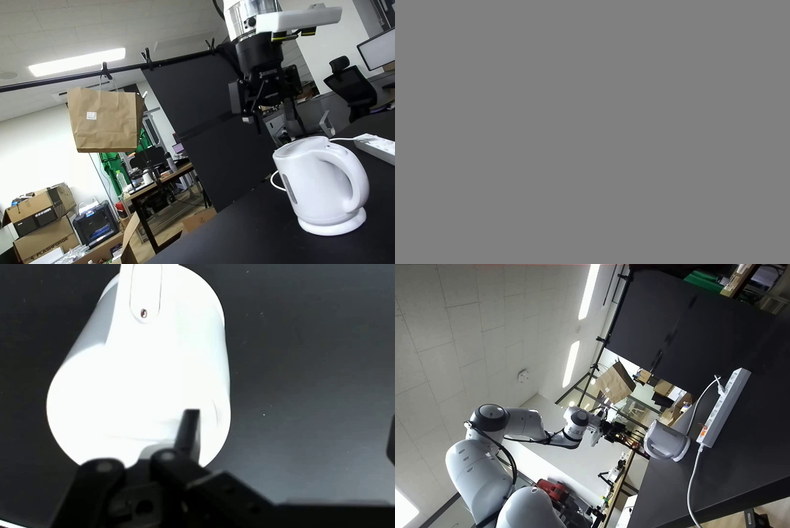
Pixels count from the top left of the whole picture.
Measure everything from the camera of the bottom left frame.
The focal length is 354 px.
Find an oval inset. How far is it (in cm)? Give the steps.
Position in the image: (145, 287)
Opposite edges: (130, 286), (161, 288)
Apparent size = √((161 − 130)² + (288 − 286)²) = 31 px
Physical size ≈ 1.7 cm
Distance from the camera = focal length × physical size / apparent size = 354 × 1.7 / 31 = 19.4 cm
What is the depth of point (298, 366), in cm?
44.1
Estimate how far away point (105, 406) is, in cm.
23.0
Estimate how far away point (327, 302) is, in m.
0.401
